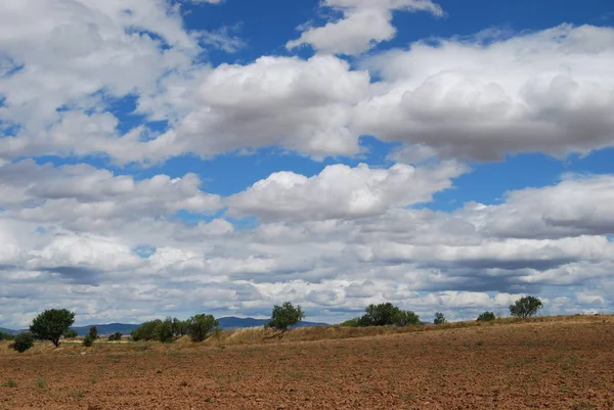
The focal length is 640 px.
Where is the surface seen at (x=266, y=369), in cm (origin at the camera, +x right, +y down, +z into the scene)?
(-262, 1066, 4156)

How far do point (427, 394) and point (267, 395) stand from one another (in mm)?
6954

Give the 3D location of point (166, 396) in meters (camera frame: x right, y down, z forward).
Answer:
(-6.33, 8.61, 28.89)

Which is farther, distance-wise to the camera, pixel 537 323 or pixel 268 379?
pixel 537 323

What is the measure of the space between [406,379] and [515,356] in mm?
14879

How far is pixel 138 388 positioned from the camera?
3284 cm

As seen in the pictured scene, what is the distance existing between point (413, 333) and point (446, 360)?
32092 millimetres

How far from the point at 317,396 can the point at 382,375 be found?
8.76 m

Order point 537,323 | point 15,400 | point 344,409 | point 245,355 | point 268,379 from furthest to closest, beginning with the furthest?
1. point 537,323
2. point 245,355
3. point 268,379
4. point 15,400
5. point 344,409

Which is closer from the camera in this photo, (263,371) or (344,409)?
(344,409)

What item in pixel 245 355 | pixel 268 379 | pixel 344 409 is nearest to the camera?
pixel 344 409

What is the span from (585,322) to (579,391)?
51874mm

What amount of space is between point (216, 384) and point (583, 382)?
17.7 metres

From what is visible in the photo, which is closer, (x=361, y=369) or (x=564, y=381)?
(x=564, y=381)

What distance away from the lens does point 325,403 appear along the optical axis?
82.6 ft

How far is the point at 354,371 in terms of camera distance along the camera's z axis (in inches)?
1507

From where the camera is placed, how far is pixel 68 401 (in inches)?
1125

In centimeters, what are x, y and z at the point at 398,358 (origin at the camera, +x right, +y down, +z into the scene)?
(668, 1120, 4684)

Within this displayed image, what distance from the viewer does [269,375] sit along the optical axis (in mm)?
37469

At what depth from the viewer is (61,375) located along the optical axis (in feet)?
139

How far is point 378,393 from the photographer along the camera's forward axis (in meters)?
28.2

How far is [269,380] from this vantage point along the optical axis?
34.5 m

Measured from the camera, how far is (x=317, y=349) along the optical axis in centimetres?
6056
